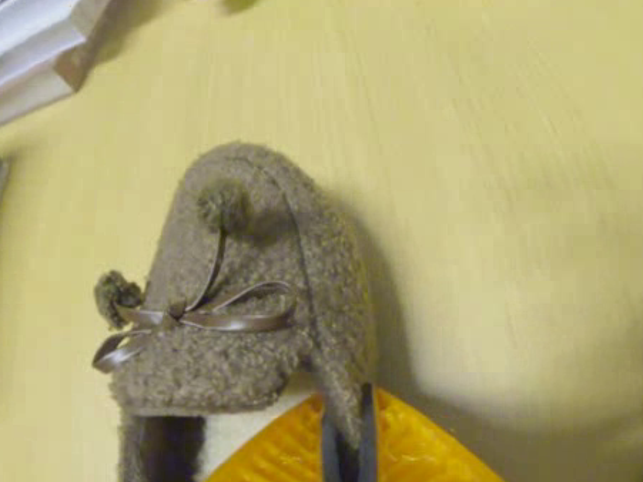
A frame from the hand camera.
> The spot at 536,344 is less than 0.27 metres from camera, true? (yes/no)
Yes.
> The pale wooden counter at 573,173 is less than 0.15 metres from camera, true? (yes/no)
No.
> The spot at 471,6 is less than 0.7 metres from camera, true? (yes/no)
Yes.
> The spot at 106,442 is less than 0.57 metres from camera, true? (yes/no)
Yes.
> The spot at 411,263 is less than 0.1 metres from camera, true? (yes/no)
No.
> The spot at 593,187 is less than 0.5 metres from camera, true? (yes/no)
Yes.
